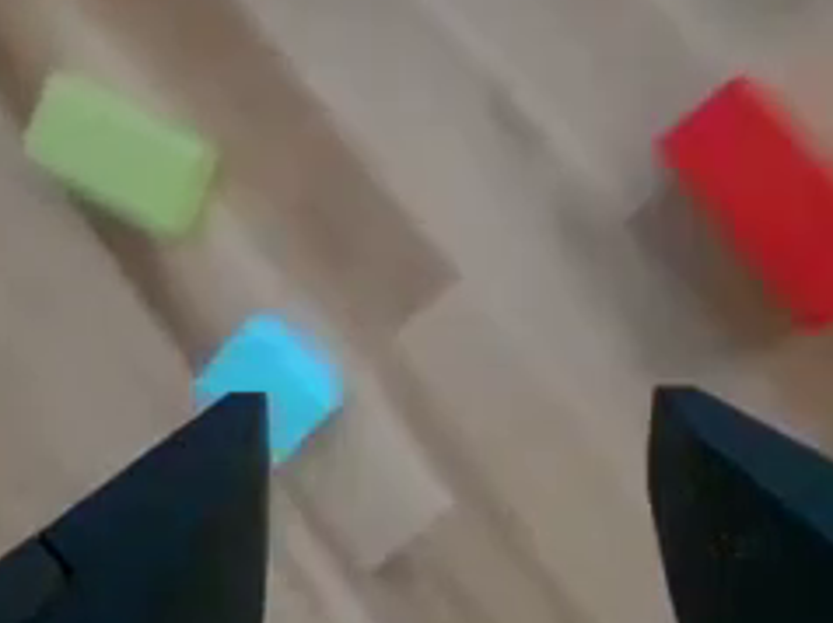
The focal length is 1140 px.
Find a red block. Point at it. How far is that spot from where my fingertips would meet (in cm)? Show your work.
Where the fingertips would meet: pixel (476, 432), depth ≈ 10.9 cm
Red block: pixel (782, 201), depth ≈ 28.2 cm
Ahead = object depth - fingertip depth = 28.2 - 10.9 = 17.3 cm
Right of the fingertips ≈ 9.3 cm
Down from the fingertips ≈ -2.8 cm
Distance = √(ahead² + right² + down²) = √(17.3² + 9.3² + (-2.8)²) = 19.8 cm
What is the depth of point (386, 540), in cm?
34.7
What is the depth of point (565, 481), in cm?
32.9
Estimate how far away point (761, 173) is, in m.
0.284
